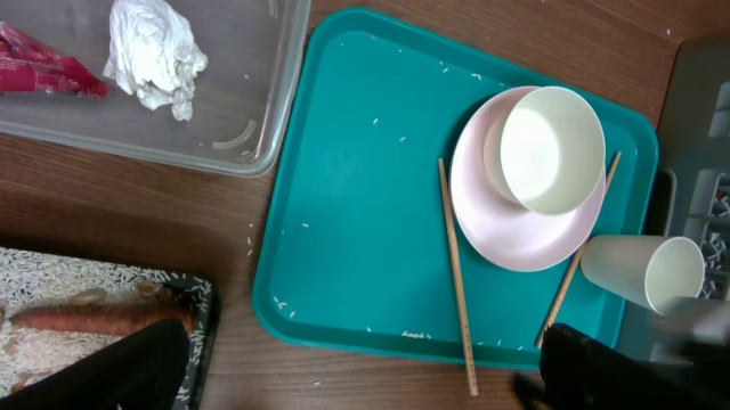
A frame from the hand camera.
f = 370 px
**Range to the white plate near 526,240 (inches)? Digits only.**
15

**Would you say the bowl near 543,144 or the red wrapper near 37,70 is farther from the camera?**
bowl

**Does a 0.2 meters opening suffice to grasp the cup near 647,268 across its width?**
Yes.

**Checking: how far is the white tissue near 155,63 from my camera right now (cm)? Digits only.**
26

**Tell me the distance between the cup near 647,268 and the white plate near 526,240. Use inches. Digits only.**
4

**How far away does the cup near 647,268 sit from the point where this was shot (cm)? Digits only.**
34

